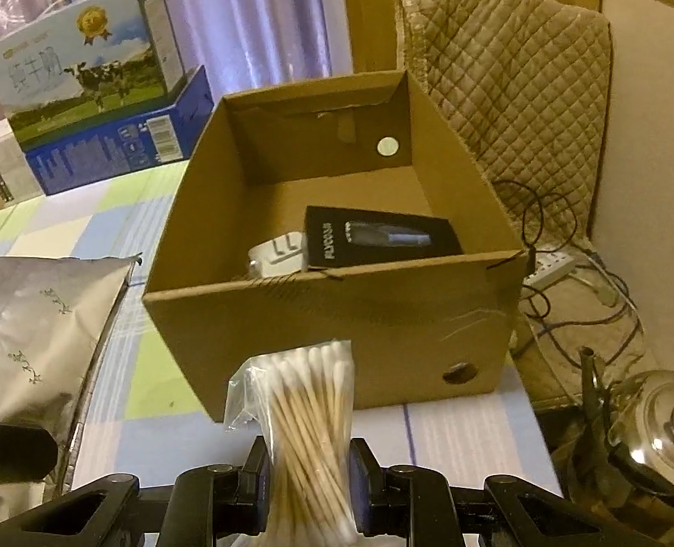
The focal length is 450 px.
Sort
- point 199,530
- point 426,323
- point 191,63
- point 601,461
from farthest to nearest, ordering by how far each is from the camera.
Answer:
point 191,63 → point 601,461 → point 426,323 → point 199,530

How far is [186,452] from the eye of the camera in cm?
30.6

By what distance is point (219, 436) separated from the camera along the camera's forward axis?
1.030 feet

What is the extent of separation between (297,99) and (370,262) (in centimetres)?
25.3

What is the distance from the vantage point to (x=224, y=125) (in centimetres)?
47.8

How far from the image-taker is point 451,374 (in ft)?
0.97

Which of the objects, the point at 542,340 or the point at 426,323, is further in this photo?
the point at 542,340

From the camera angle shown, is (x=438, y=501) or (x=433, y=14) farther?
(x=433, y=14)

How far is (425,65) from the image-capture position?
72.0 cm

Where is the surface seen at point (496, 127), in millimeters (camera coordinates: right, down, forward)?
(297, -279, 792)

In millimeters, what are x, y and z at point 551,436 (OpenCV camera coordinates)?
(355, 253, 655)

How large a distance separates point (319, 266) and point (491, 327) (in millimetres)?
129

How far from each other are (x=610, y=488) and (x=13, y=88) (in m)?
0.99

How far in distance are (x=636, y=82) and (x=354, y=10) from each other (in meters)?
0.52

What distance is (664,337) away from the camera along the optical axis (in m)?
0.69

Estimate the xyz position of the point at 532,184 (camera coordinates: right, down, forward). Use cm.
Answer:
(39.3, -18.9, 85.8)

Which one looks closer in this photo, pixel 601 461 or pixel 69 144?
pixel 601 461

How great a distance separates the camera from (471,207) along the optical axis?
330mm

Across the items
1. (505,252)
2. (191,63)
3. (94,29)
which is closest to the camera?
(505,252)

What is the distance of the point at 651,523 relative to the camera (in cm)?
38.8

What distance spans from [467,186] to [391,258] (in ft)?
0.26

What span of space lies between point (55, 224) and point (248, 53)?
1.13 m

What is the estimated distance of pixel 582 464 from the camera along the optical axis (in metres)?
0.52
